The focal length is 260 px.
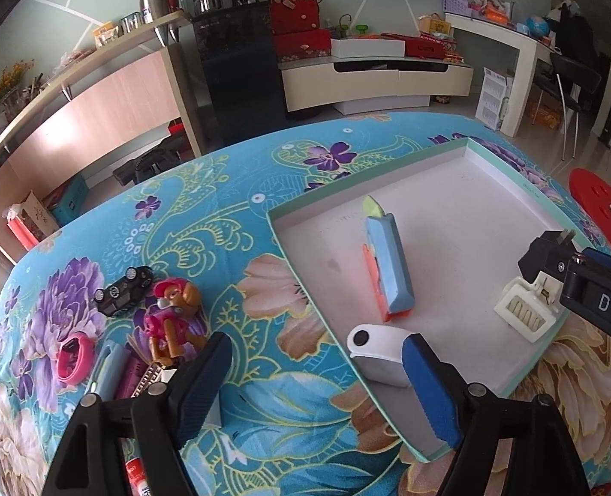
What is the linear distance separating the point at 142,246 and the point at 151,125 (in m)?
1.210

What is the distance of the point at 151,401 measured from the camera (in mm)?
60

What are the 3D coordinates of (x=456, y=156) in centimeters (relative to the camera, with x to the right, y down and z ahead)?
(20.2, -12.8, 29.8)

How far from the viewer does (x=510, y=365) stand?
0.470ft

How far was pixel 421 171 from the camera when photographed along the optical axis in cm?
28.7

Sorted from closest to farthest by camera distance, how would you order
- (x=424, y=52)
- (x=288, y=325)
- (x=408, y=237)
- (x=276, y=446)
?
(x=276, y=446) < (x=288, y=325) < (x=408, y=237) < (x=424, y=52)

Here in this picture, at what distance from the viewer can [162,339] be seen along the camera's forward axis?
15.7 cm

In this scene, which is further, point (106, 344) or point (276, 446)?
point (106, 344)

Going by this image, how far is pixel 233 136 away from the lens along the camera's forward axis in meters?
1.157

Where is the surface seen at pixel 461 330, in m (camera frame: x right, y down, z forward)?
(0.120, 0.062, 0.170)

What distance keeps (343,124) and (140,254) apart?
33.2 cm

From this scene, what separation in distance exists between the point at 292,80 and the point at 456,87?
1131 millimetres

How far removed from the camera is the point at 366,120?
372 millimetres

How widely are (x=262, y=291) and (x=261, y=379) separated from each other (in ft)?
0.240

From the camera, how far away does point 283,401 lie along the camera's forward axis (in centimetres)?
15.8

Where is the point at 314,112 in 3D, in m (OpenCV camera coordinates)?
(0.047, -0.767, 1.352)

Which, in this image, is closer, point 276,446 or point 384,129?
point 276,446

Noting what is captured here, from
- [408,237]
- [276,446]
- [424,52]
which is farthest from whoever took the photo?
[424,52]

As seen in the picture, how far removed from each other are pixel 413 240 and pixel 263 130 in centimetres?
115.3

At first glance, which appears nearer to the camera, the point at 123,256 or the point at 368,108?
the point at 123,256

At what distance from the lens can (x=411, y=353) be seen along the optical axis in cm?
9.5

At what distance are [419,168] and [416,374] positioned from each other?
262 millimetres

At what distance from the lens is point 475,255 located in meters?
0.209
